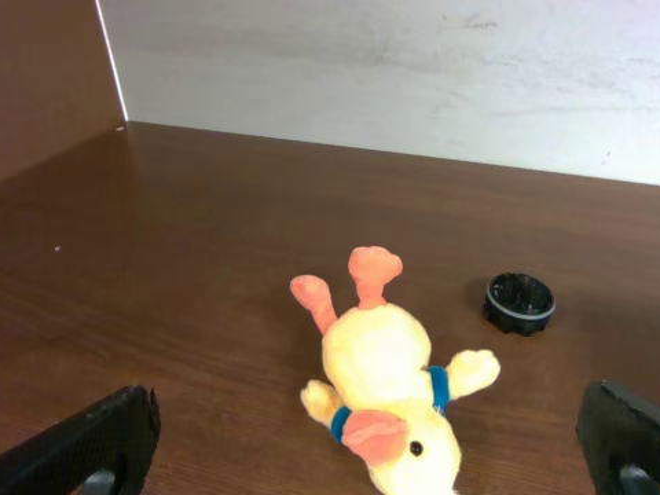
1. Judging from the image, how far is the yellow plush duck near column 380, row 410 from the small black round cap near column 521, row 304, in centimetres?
It's about 16.8 centimetres.
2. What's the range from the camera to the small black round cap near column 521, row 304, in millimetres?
Depth: 352 millimetres.
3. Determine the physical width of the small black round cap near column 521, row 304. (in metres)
Probably around 0.051 metres.
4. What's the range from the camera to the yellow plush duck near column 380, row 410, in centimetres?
Maybe 23.6 centimetres.
